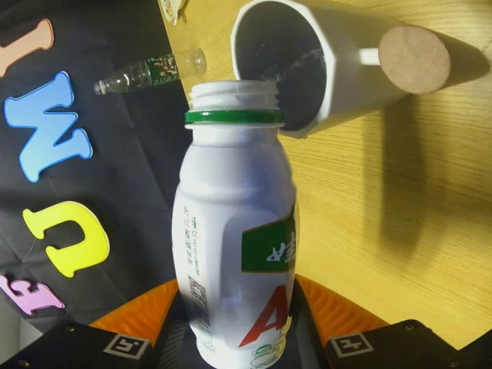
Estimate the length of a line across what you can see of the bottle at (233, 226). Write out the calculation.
True size ≈ 4.9 cm
Edge pixels: (172, 226), (294, 227)
Apparent size = √((294 − 172)² + (227 − 226)²) = 122 px
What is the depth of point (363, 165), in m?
0.205
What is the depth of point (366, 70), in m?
0.084
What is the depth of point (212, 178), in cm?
8.5
